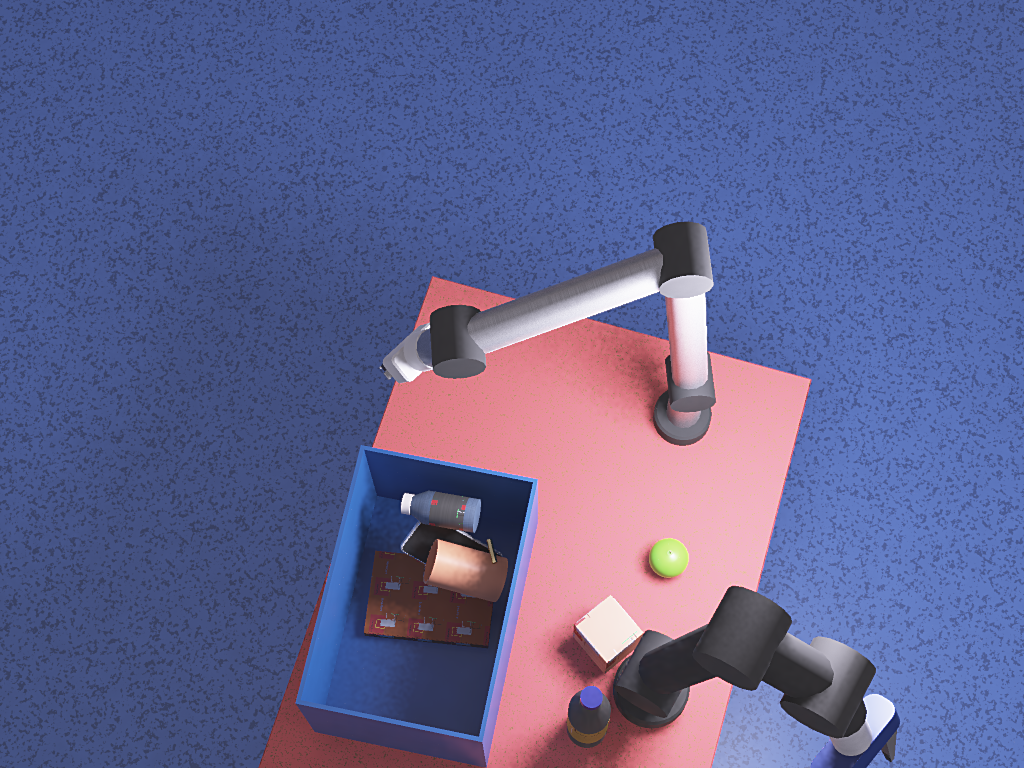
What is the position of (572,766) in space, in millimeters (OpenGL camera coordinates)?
(89, -561, -2495)

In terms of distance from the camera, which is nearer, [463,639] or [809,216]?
[463,639]

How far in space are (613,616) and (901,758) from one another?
3.329 ft

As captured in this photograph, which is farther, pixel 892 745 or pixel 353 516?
pixel 353 516

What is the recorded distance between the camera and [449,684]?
8.328 ft

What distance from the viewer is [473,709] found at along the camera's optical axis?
2524 millimetres

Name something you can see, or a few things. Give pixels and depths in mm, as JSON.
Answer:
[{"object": "book", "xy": [422, 606], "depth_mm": 2563}, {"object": "box", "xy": [607, 634], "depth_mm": 2487}]

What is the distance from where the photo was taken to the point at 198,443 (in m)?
3.485

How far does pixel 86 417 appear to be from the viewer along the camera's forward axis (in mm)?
3509

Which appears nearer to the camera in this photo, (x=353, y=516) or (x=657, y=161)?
(x=353, y=516)

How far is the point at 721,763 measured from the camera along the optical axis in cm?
323.5

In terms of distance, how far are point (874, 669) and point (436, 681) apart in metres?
0.726

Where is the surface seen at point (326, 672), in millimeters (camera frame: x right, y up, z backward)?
(-271, -421, -2485)

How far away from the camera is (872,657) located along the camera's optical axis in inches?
130.14

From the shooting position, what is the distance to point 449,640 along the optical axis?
8.344 ft

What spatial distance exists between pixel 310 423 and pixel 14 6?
124.6 centimetres

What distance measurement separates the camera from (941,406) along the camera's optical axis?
3495mm

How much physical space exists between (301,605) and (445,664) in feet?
2.847
